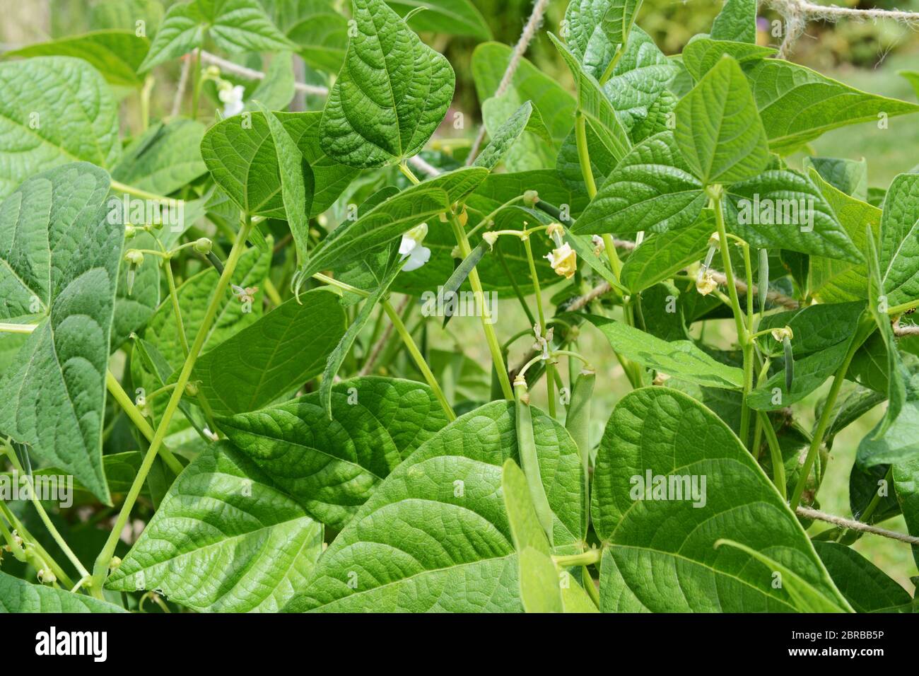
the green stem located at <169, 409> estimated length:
14.3 cm
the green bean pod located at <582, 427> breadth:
0.9 cm
